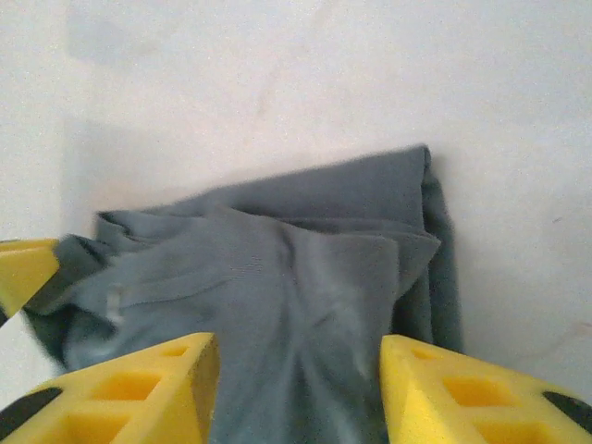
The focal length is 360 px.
<question>Am I, at my fingertips, closer than 20mm to the grey cloth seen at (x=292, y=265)?</question>
<answer>Nope.</answer>
